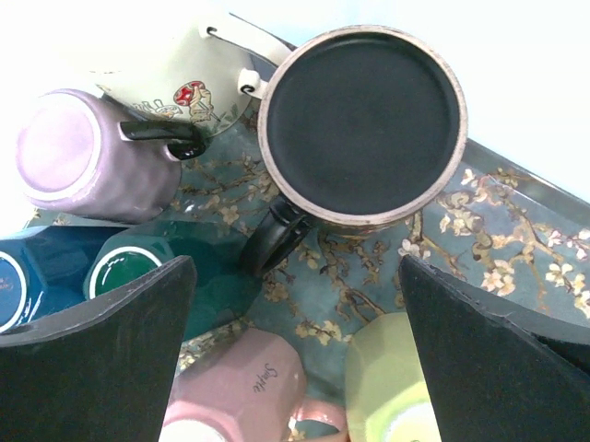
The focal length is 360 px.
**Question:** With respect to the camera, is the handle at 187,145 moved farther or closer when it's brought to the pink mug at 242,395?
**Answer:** closer

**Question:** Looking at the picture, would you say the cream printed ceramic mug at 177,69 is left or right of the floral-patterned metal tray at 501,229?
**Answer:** left

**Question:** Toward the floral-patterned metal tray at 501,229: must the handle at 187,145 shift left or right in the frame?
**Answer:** right

